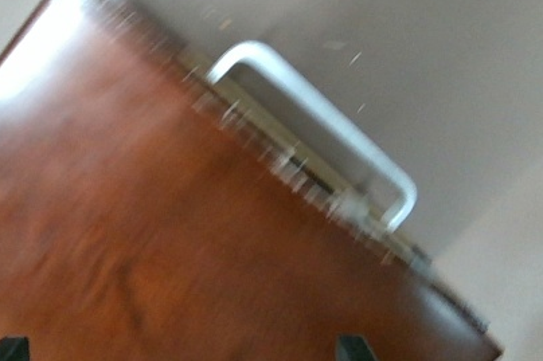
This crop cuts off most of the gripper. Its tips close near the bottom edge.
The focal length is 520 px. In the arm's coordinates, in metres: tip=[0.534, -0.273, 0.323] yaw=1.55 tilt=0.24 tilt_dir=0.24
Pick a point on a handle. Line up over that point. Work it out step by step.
Handle: pixel (321, 118)
Going straight down, the gripper lands at: (182, 197)
Error right in the picture ≈ 0.130 m
Error up in the picture ≈ -0.015 m (measured parallel to the ground, though from here the point appears above the landing spot)
Picture right, in the arm's axes = (cos(yaw), sin(yaw)) = (cos(1.55), sin(1.55)) = (0.021, 1.000)
Picture up, in the arm's axes = (-sin(yaw), cos(yaw)) = (-1.000, 0.021)
Move = error right * picture right + error up * picture up = 0.130 * (0.021, 1.000) + (-0.015) * (-1.000, 0.021) = (0.018, 0.130) m
New position = tip + move = (0.534, -0.273) + (0.018, 0.130) = (0.552, -0.143) m
Length of the move = sqrt(0.018^2 + 0.130^2) = 0.131 m
Already lined up (within 0.02 m)? 0.131 >= 0.02, so no
